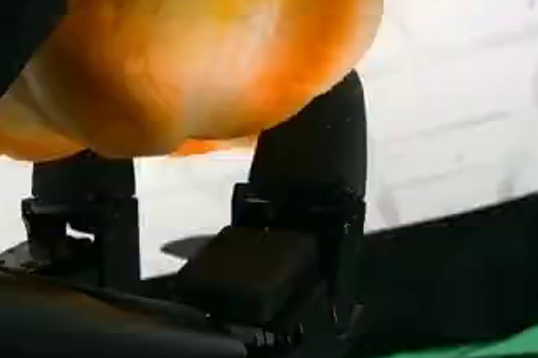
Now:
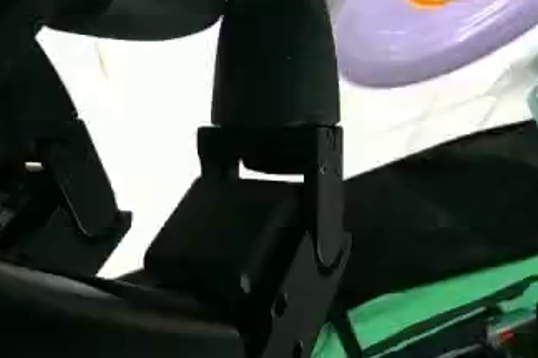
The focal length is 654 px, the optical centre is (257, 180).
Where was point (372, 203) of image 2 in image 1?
out of view
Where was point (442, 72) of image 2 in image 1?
out of view
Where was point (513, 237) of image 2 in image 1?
out of view
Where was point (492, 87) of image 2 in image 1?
out of view
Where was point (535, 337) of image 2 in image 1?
out of view
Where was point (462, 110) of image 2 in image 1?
out of view
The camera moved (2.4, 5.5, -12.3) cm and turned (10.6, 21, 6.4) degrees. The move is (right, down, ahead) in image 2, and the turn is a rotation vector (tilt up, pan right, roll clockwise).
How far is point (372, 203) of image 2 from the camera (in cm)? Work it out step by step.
Match in image 1: out of view, so can't triangulate
Estimated depth ~ 96.4 cm
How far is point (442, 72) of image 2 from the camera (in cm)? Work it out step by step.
Match in image 1: out of view, so can't triangulate
Estimated depth ~ 45.0 cm
